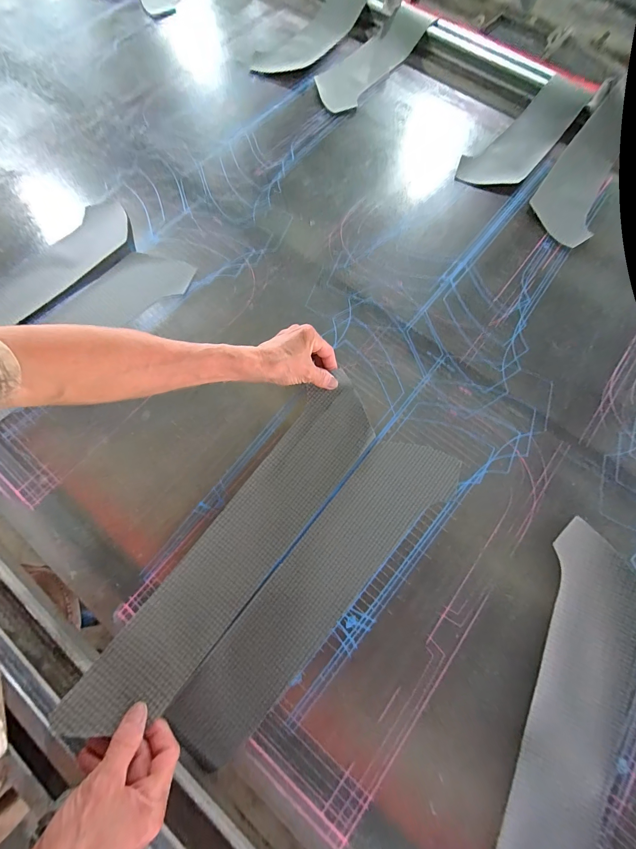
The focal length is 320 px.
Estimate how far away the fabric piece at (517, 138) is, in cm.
59.9
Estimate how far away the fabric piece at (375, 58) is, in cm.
66.2
